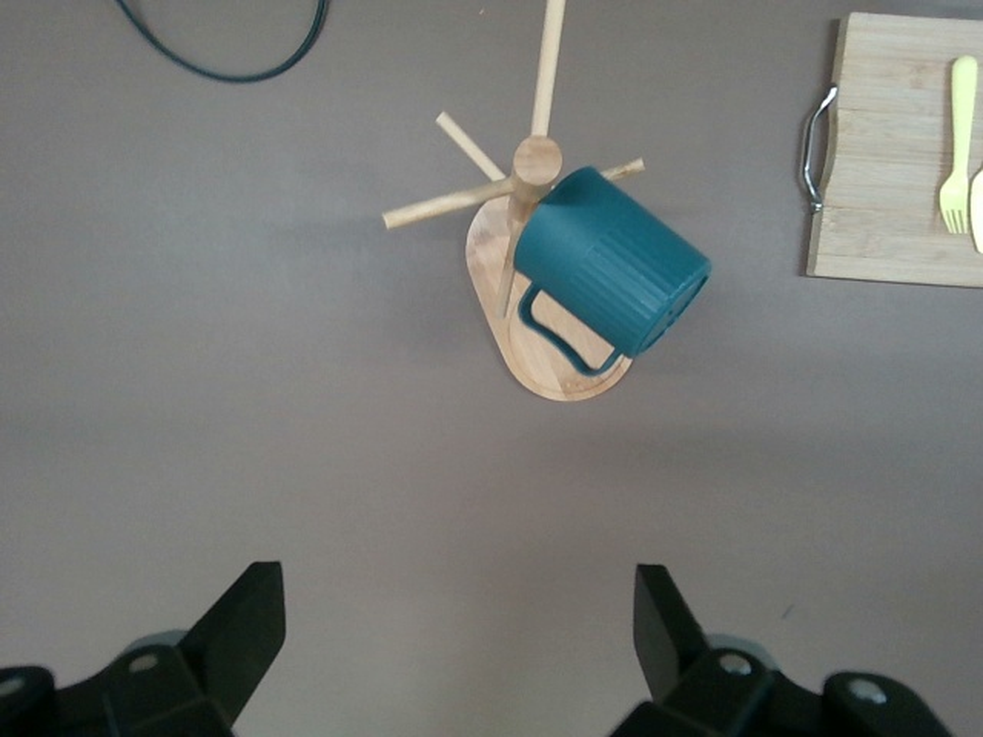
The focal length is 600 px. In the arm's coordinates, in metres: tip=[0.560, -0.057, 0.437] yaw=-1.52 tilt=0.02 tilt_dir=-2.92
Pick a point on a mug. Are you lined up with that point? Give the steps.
Mug: at (592, 249)
Spot straight below the gripper: (485, 391)
Gap right in the picture ≈ 0.066 m
Gap up in the picture ≈ 0.114 m
Picture right, in the arm's axes = (cos(yaw), sin(yaw)) = (cos(-1.52), sin(-1.52)) = (0.051, -0.999)
Picture up, in the arm's axes = (-sin(yaw), cos(yaw)) = (0.999, 0.051)
Move = gap right · picture right + gap up · picture up = 0.066 · (0.051, -0.999) + 0.114 · (0.999, 0.051) = (0.117, -0.060) m
Goal = tip + move = (0.560, -0.057) + (0.117, -0.060) = (0.677, -0.117) m
Distance to move = √(0.117² + (-0.060)²) = 0.131 m
Lined up (within 0.02 m)? 0.131 ≥ 0.02, so no
